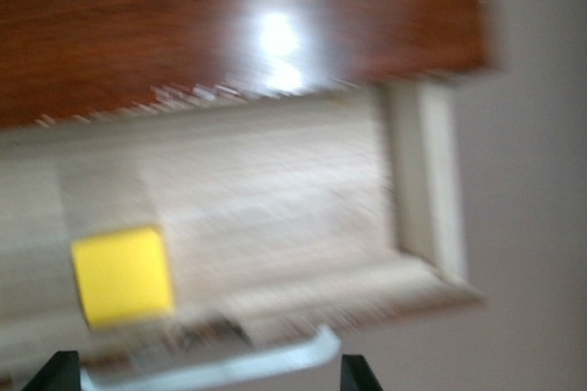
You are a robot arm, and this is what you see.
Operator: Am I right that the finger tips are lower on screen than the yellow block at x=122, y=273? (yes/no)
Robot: Yes
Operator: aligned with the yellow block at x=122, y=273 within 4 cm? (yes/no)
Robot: No
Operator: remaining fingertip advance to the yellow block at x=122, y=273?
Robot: 10.1 cm
